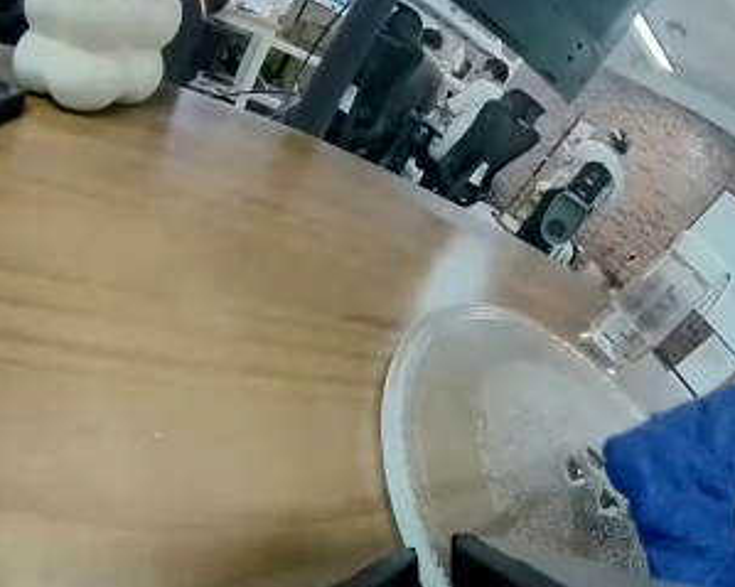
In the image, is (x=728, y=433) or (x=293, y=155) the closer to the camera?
(x=728, y=433)

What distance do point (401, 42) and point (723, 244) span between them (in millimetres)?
2643

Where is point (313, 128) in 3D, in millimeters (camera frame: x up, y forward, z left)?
(237, 535, 80)

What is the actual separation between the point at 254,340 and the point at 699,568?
201 millimetres

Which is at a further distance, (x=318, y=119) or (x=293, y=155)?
(x=318, y=119)

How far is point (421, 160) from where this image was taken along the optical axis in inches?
98.81

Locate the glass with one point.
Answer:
(492, 418)

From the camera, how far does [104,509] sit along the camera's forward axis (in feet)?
0.246

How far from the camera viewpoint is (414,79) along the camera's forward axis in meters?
1.978

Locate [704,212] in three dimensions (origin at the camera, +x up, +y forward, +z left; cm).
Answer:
(78.1, 224.3, -257.9)

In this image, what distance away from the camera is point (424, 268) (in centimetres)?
27.2

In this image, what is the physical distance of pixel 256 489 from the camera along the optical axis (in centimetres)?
9.7

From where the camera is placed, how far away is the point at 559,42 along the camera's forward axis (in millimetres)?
570

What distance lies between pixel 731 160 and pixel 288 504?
14.184 feet

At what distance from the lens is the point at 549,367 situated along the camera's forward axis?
22.8 cm

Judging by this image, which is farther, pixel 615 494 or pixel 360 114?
pixel 360 114

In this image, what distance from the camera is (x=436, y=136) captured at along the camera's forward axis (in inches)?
93.52

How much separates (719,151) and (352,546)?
171.77 inches
